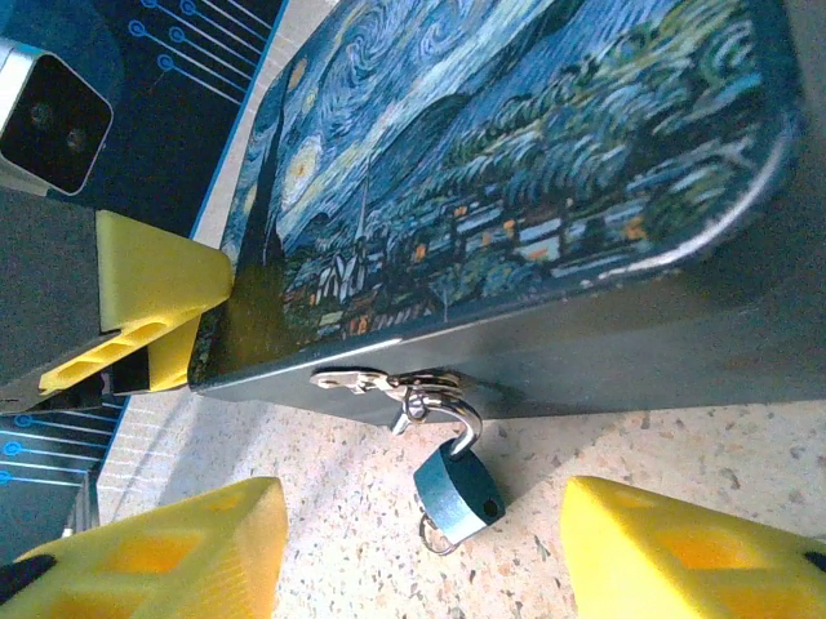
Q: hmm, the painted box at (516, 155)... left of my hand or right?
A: right
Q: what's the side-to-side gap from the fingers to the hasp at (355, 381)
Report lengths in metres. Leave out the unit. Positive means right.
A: -0.014
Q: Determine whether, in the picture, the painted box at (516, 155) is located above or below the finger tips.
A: Above
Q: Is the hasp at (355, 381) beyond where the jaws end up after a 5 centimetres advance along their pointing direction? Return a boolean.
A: False
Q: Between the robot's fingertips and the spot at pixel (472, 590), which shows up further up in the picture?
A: The robot's fingertips
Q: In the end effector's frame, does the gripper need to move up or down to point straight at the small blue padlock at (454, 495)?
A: down
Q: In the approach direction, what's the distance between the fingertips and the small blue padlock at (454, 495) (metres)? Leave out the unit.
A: 0.030
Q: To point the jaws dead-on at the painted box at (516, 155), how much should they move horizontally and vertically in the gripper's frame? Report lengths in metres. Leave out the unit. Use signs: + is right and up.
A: (0.013, 0.061)
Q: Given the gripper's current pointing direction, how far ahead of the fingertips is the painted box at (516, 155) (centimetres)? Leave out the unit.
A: 0.7
